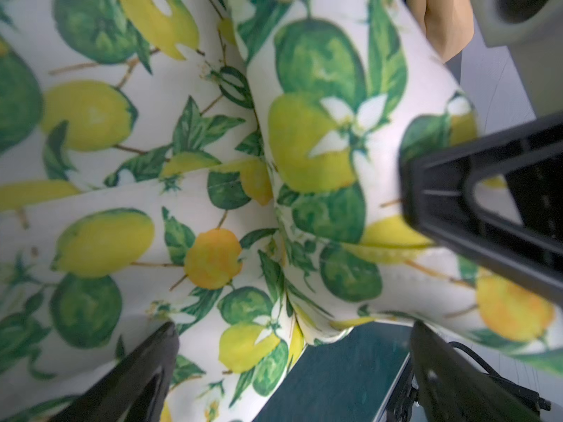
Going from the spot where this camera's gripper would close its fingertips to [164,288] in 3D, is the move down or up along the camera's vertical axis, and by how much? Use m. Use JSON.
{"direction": "up", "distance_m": 0.021}

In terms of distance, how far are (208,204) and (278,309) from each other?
0.200 ft

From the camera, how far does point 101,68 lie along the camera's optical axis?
74 millimetres

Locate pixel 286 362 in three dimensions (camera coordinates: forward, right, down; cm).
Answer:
(13.1, 0.3, 7.7)

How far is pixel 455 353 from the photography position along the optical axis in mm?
74

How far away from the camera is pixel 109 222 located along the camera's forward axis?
0.263ft

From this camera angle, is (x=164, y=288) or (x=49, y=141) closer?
(x=49, y=141)

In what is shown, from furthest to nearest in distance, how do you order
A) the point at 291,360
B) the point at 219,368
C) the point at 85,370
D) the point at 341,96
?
the point at 291,360 → the point at 219,368 → the point at 85,370 → the point at 341,96

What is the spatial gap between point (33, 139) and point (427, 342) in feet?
0.449

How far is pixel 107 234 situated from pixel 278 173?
5.9 centimetres

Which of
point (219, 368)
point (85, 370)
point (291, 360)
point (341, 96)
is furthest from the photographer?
point (291, 360)

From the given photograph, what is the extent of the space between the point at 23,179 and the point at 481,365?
66.6 cm

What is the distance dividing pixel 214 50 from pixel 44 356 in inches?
4.41

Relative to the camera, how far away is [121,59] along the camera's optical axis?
77mm

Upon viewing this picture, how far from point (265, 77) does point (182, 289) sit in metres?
0.080

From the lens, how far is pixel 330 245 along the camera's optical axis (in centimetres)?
6.9

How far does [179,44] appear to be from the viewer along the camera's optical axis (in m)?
0.088

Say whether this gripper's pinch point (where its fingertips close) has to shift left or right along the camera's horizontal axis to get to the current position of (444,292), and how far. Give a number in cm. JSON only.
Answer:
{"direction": "right", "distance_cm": 3.5}

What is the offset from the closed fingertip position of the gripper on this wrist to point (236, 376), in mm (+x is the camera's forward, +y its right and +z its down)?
(19, -25, 24)

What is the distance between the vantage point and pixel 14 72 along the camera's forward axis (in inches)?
2.53

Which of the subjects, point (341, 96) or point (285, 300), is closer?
point (341, 96)

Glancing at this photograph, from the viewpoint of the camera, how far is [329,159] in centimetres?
6.1

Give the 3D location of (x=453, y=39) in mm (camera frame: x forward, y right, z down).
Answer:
(261, 201, -187)

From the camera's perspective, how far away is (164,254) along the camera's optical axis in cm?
9.2

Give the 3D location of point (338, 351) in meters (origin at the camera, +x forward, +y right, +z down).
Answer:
(0.198, 0.048, 0.110)

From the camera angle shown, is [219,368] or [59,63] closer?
[59,63]

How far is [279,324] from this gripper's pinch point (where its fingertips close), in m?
0.030
